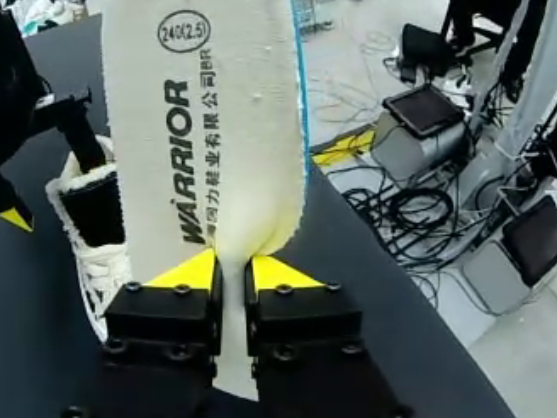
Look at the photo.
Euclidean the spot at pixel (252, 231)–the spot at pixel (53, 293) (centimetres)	31.4
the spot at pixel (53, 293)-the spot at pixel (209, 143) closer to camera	spot at pixel (209, 143)
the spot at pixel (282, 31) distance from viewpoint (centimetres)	7.7
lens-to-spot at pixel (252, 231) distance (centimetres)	9.8
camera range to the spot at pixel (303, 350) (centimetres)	7.7
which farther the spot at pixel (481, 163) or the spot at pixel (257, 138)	spot at pixel (481, 163)
